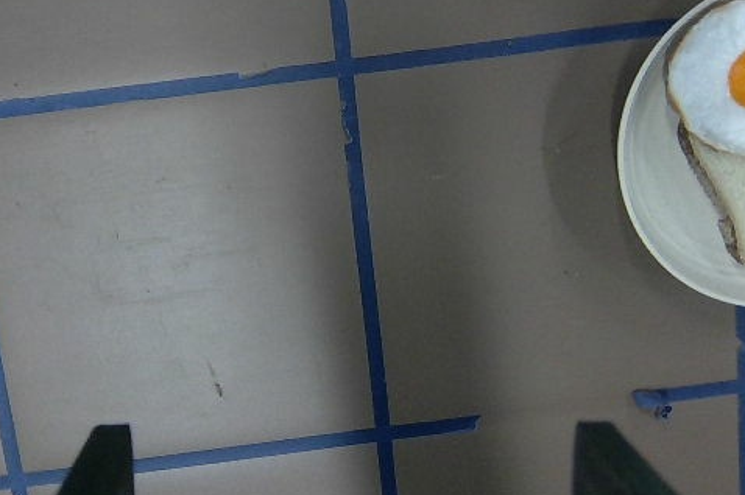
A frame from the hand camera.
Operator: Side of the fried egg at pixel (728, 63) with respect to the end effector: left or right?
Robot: Right.
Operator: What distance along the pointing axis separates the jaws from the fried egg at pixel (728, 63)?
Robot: 11 inches.
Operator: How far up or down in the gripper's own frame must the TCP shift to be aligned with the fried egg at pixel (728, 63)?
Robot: Up by 4 inches.
